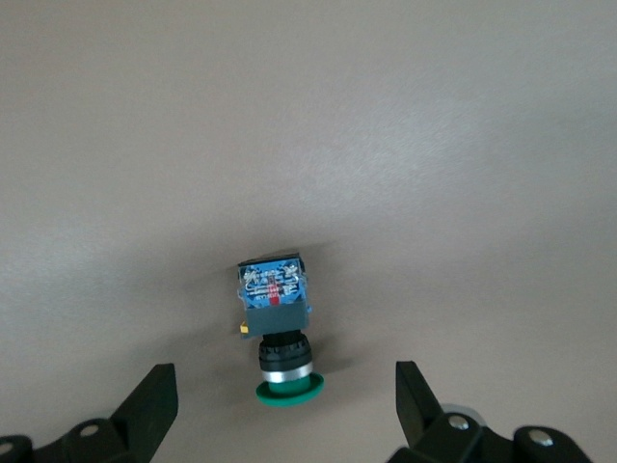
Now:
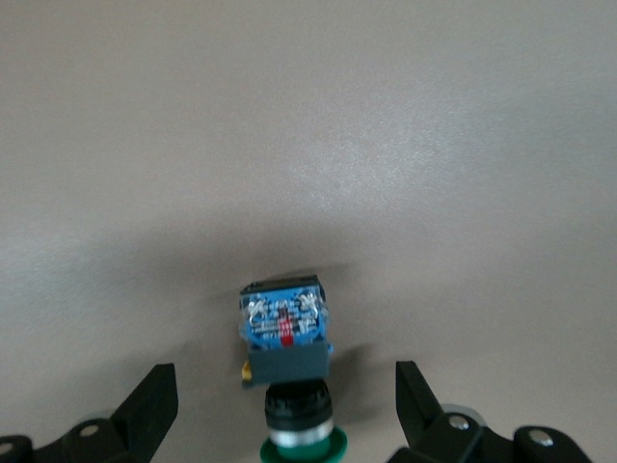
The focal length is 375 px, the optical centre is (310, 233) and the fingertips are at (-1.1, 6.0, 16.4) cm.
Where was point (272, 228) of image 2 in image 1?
[264, 215]
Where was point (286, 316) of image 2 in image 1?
[273, 282]
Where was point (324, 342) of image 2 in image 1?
[303, 303]
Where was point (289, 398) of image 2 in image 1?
[277, 346]
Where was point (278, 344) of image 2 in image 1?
[267, 304]
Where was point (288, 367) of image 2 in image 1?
[276, 321]
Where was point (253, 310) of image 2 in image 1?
[248, 278]
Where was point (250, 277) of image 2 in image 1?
[246, 255]
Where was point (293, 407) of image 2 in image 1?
[280, 353]
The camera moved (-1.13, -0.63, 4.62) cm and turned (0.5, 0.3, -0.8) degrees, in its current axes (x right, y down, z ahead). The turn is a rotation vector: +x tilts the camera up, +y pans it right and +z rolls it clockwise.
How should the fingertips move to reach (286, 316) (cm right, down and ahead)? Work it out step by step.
Match in image 1: (273, 282)
Lens distortion: small
Corrected for the turn = (273, 282) rotated by (-0.5, -0.3, 0.8) degrees = (270, 285)
Shift in y = 285 - 316 = -31 px
Pixels from centre = 285 - 233 = 52 px
Depth = (focal length * move down - pixels from centre * move ahead) / shift = (375 * (-0.63) - 52 * 4.62) / (-31) = (-236.25 - 240.24) / (-31) = -476.49 / (-31) = 15.4 cm
Right of the camera = (x - centre x) * depth / focal length = (286 - 310) * 15.4 / 375 = -1.0 cm
Down from the camera = (y - centre y) * depth / focal length = (316 - 233) * 15.4 / 375 = 3.4 cm
Offset = (right, down, depth) - fingertips = (-1.0, 3.4, 15.4) - (-1.1, 6.0, 16.4) = (0.1, -2.6, -1.0) cm
Is that point where the fingertips would close? no
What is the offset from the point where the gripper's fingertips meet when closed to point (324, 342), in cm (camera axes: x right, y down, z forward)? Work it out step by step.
Match in image 1: (303, 303)
Lens distortion: small
Corrected for the turn = (303, 303) rotated by (-0.5, -0.3, 0.8) degrees = (300, 306)
Shift in y = 306 - 342 = -36 px
Pixels from centre = 306 - 233 = 73 px
Depth = (focal length * move down - pixels from centre * move ahead) / shift = (375 * (-0.63) - 73 * 4.62) / (-36) = (-236.25 - 337.26) / (-36) = -573.51 / (-36) = 15.9 cm
Right of the camera = (x - centre x) * depth / focal length = (324 - 310) * 15.9 / 375 = 0.6 cm
Down from the camera = (y - centre y) * depth / focal length = (342 - 233) * 15.9 / 375 = 4.6 cm
Offset = (right, down, depth) - fingertips = (0.6, 4.6, 15.9) - (-1.1, 6.0, 16.4) = (1.7, -1.4, -0.5) cm
Is that point where the fingertips would close? maybe
